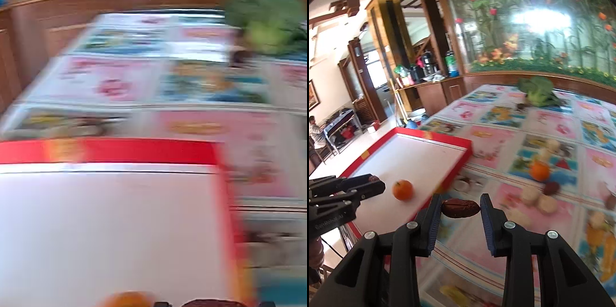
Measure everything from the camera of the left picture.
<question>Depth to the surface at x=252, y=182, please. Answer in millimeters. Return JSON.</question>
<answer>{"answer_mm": 264}</answer>
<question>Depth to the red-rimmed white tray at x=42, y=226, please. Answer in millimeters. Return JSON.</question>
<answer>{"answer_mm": 231}</answer>
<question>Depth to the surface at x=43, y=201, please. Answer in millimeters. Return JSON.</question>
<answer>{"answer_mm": 250}</answer>
